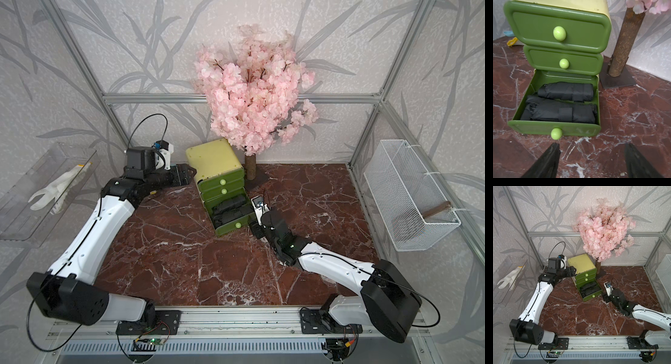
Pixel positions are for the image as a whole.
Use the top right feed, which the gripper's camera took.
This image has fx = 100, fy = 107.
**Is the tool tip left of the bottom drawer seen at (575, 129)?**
No

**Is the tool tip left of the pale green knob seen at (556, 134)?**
No

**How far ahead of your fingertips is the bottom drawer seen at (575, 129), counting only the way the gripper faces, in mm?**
101 millimeters

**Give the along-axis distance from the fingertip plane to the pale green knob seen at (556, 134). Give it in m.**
0.090 meters

